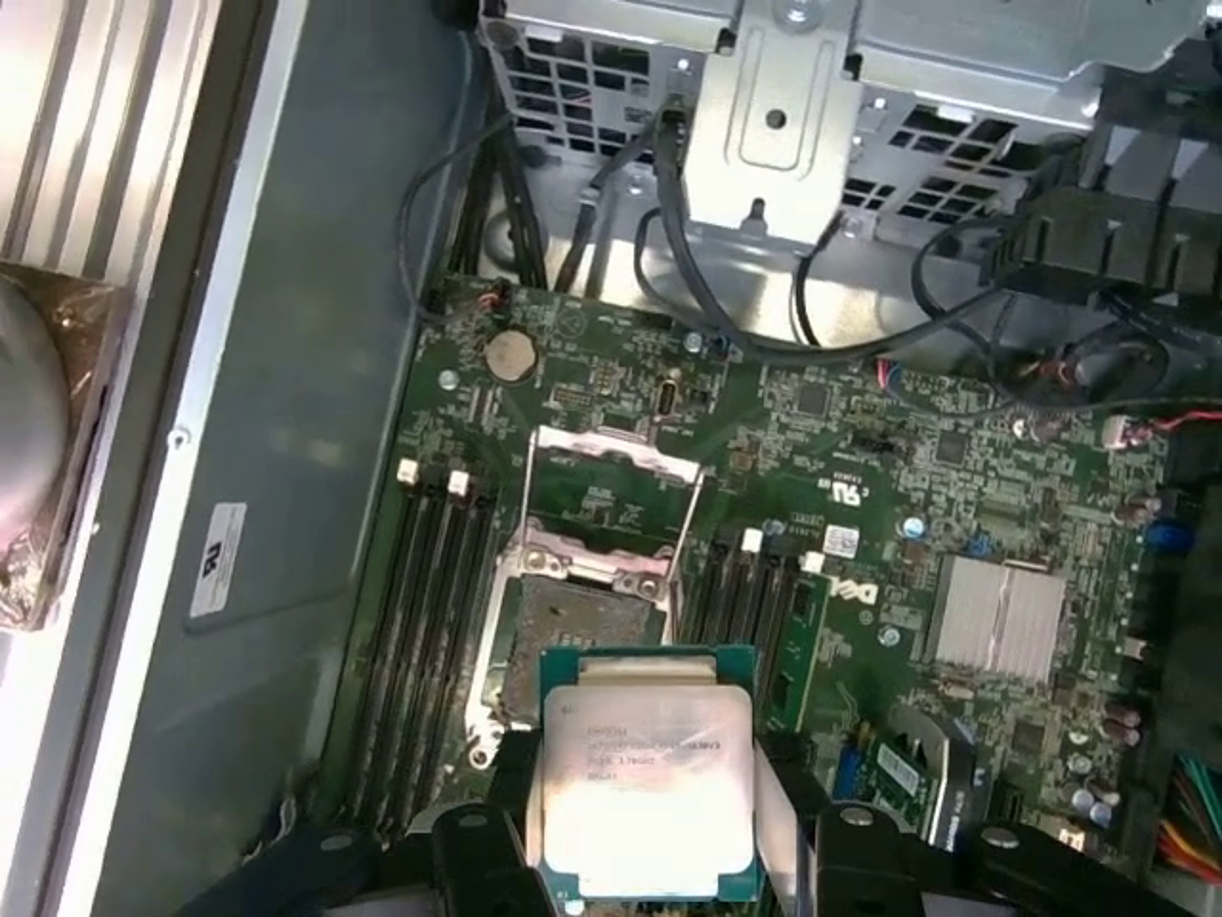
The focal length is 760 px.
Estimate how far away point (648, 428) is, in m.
0.307
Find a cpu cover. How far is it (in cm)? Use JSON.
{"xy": [610, 444], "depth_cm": 30.7}
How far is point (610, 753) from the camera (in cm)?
15.4
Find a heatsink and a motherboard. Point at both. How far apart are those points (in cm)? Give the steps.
Heatsink: at (999, 621), depth ≈ 29.0 cm
Motherboard: at (858, 440), depth ≈ 30.3 cm
Offset across the image ≈ 8.7 cm
Depth offset = 30.3 − 29.0 = 1.3 cm
Total distance = √(offset across the image² + depth offset²) = √(8.7² + 1.3²) = 8.8 cm
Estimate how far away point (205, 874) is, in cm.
23.6
